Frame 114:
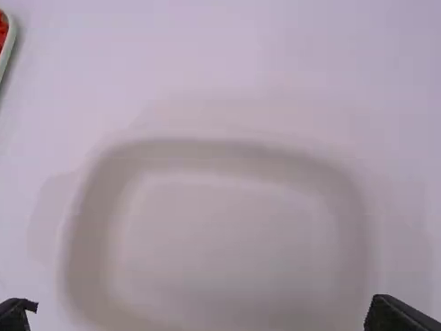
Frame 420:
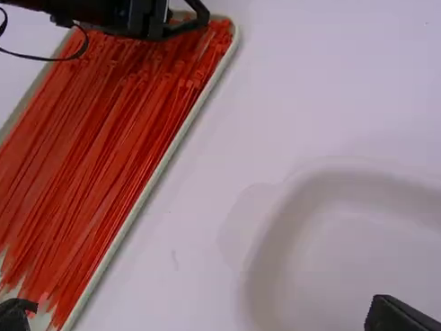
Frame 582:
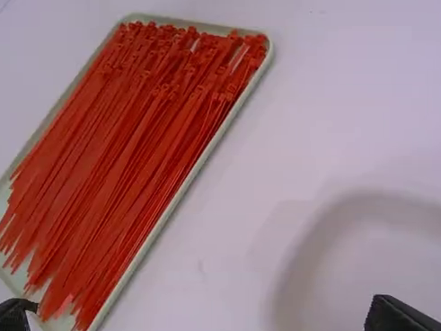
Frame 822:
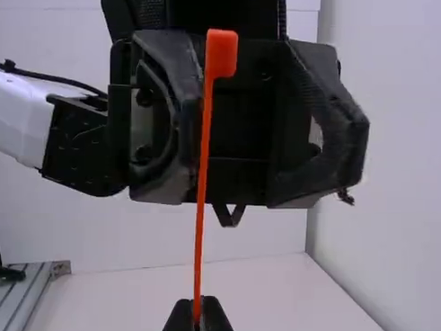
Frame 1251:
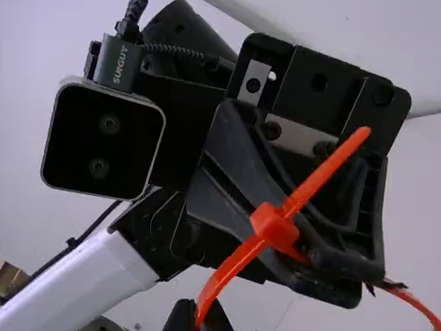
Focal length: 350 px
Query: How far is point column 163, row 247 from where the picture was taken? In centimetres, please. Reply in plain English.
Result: 23.8 centimeters, roughly.
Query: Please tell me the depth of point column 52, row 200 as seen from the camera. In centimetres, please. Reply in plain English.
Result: Around 80.3 centimeters.
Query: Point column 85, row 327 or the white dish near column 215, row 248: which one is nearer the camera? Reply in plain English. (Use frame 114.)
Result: Point column 85, row 327 is nearer the lens.
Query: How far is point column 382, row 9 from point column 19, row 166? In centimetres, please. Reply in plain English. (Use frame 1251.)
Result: roughly 80.2 centimeters
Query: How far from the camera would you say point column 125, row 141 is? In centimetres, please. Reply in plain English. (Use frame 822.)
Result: Maybe 15.8 centimeters.
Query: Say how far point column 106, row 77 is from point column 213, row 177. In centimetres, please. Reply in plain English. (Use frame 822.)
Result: My estimate is 69.2 centimeters.
